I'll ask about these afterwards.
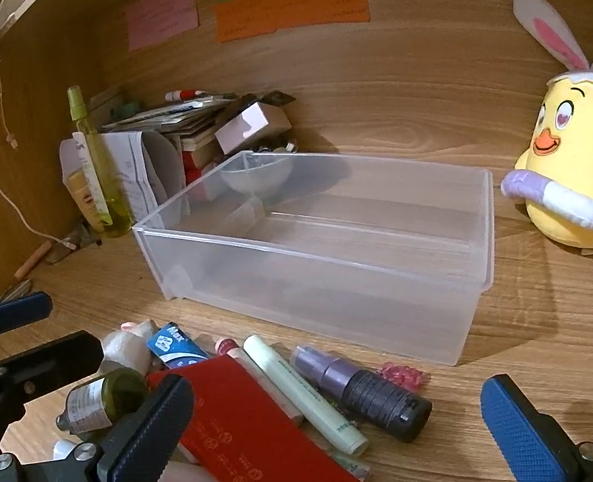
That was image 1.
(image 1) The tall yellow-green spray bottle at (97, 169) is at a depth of 39.0 cm.
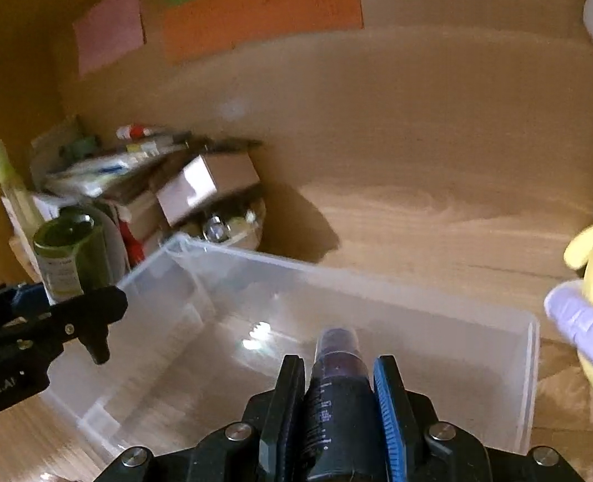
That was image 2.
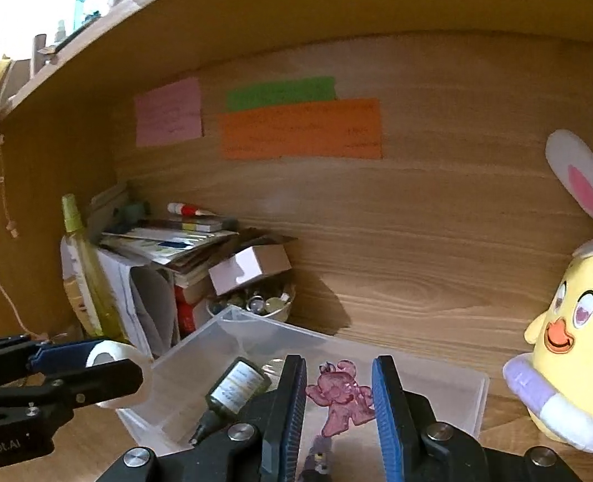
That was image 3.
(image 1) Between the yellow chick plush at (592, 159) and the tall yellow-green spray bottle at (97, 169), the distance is 53.0 cm.
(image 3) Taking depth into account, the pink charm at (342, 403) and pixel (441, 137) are 27.9 cm apart.
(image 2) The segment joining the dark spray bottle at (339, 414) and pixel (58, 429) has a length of 26.9 cm.
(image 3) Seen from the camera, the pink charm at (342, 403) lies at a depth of 11.5 cm.
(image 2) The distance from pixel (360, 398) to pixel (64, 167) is 45.5 cm.
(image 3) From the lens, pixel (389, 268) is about 37.7 cm away.
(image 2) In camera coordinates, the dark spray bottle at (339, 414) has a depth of 8.7 cm.
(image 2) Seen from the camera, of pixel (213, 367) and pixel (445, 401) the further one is pixel (213, 367).
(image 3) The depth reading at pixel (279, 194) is 41.4 cm.
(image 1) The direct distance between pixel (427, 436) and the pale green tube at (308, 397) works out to 7.1 cm.
